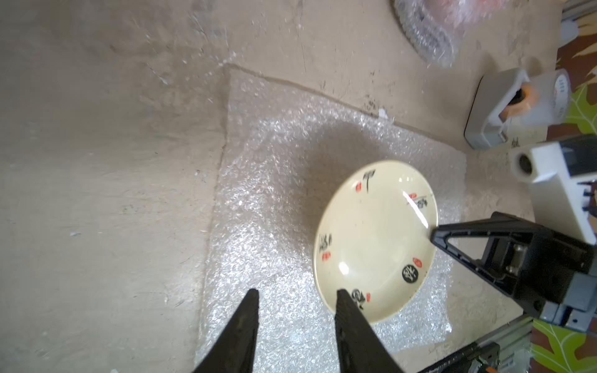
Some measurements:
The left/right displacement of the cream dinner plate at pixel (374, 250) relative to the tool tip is 0.085 m right.
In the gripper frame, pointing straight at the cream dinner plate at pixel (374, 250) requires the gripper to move down.
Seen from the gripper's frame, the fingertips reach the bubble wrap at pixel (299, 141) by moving 0.002 m right, 0.024 m up and 0.157 m forward.
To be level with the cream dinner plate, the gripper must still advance 0.113 m.
